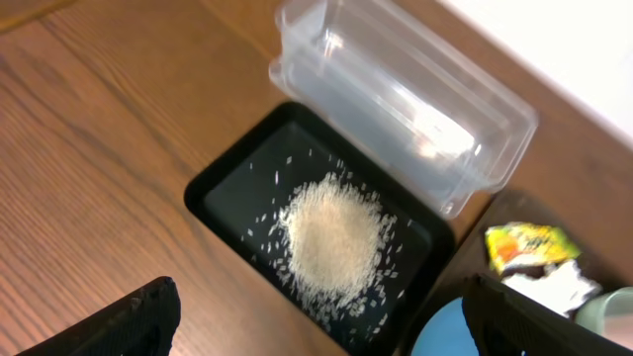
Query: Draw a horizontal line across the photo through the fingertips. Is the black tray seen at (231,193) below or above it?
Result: Above
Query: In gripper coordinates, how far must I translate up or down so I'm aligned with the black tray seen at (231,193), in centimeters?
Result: 10.8 cm down
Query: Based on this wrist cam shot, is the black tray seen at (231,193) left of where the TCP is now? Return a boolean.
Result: True
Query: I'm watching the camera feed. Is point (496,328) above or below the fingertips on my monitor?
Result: Below
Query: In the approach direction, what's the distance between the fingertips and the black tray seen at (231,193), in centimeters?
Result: About 25.8 cm
